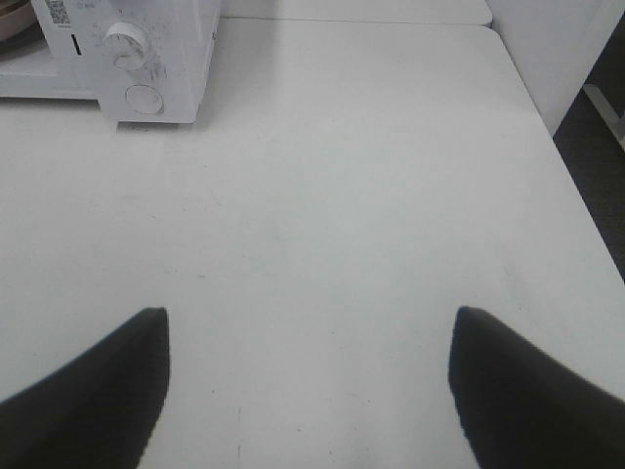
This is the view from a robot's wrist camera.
With respect to the fingers, the round button at pixel (144,98) is located on the left.
The approach depth from the fingertips to the round button at pixel (144,98) is about 0.396 metres.
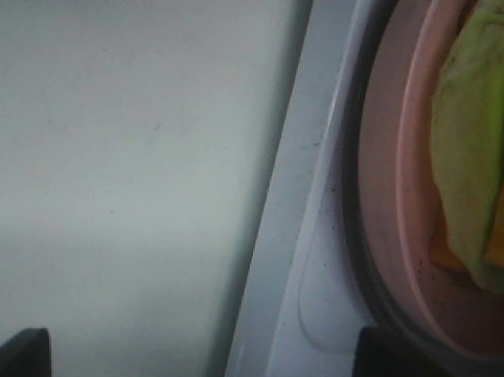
With respect to the fingers, the pink plate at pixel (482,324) is located on the right.
The approach depth from the fingertips to the pink plate is about 0.121 metres.
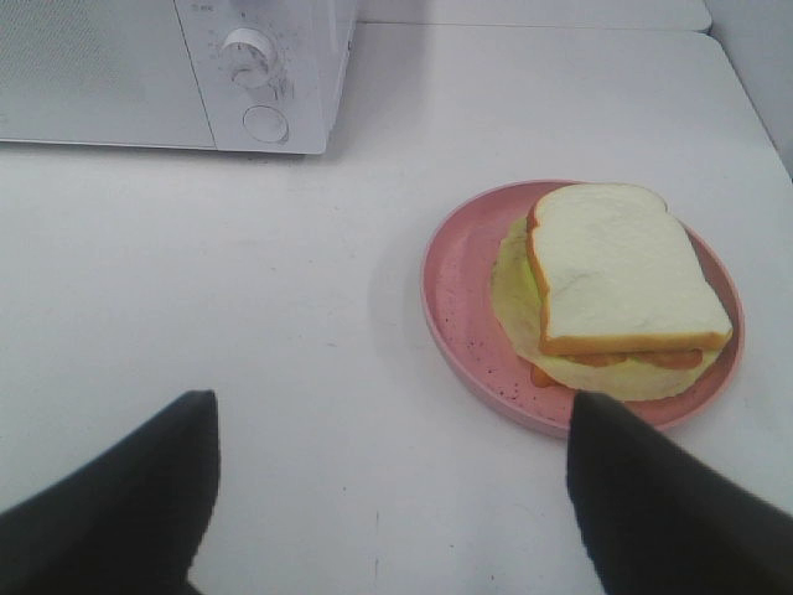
With respect to the fingers, the round button at pixel (265,123) is located on the left.
The approach depth from the fingertips to the round button at pixel (265,123) is about 0.409 metres.
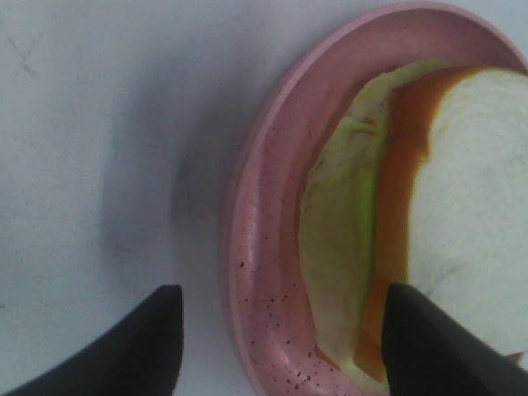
With respect to the fingers, the pink plate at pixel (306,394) is located on the right.
The approach depth from the fingertips to the pink plate is about 0.068 metres.
